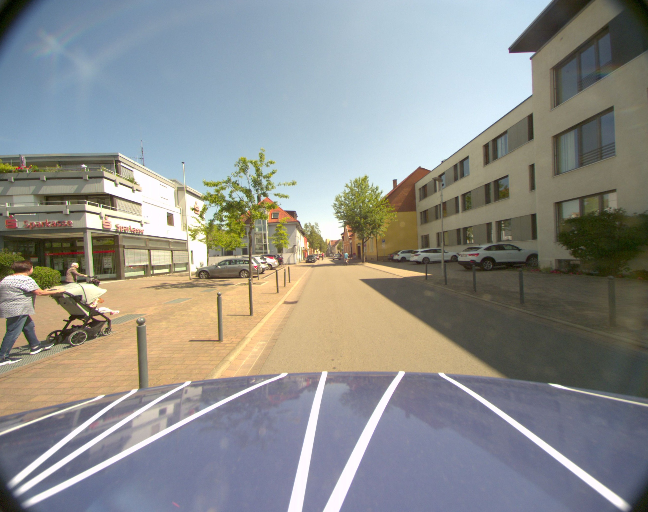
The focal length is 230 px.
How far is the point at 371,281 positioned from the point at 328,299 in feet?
16.5

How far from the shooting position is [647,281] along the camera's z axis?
7373 mm

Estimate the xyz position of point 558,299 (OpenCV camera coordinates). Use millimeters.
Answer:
(6724, 1193, 6561)

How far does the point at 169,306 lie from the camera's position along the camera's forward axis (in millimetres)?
8163

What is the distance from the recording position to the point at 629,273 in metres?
8.04

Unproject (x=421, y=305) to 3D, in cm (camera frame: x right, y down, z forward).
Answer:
(295, 143, 696)

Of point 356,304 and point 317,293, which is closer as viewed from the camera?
point 356,304

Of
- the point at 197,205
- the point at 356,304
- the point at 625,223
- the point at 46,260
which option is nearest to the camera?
the point at 356,304

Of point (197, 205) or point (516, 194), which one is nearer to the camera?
point (516, 194)

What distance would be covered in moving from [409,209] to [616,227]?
84.9 feet

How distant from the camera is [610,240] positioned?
27.0ft

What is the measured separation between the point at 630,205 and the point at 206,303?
636 inches

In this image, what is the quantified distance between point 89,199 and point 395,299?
23.9 metres

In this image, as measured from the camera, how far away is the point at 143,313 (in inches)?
277

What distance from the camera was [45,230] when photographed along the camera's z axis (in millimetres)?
13664

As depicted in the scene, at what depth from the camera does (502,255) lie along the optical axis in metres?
13.0

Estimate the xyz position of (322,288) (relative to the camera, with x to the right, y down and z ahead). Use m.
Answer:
(-0.12, 1.47, 11.16)

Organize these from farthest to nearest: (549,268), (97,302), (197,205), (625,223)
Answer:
(197,205)
(549,268)
(625,223)
(97,302)

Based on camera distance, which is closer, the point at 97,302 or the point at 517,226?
the point at 97,302

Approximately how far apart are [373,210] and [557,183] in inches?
742

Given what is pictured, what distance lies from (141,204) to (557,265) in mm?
28486

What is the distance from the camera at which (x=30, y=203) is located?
1543 centimetres

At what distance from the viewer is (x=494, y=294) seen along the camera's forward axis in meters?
7.76
